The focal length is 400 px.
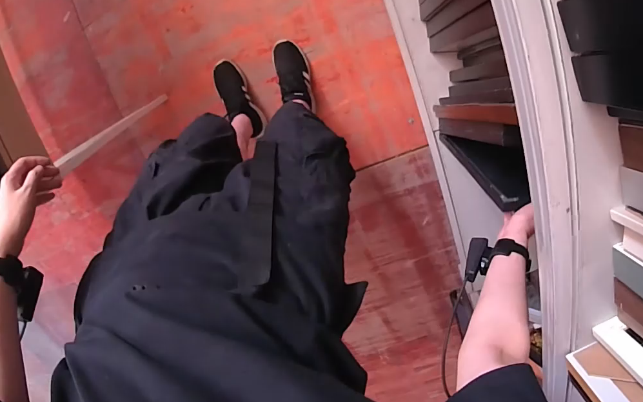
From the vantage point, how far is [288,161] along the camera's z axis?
0.588 meters

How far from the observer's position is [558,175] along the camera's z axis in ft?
0.846

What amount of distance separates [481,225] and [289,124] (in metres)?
0.809

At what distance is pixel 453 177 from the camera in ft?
3.761

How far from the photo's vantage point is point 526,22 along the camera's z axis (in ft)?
0.679

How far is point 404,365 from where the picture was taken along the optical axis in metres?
1.646

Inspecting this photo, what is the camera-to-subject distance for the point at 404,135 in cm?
127.2

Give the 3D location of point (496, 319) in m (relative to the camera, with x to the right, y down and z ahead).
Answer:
(0.203, 0.142, 0.421)

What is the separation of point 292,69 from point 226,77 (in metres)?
0.210

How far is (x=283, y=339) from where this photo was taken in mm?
320

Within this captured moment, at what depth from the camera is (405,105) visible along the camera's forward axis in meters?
1.220

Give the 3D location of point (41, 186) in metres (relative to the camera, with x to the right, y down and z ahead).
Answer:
(-0.376, -0.014, 0.431)

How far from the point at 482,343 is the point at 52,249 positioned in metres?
1.741

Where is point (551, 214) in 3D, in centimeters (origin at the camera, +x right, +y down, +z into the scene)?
(18.1, 1.2, 27.6)

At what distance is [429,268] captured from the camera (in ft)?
5.037

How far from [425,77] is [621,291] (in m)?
0.840
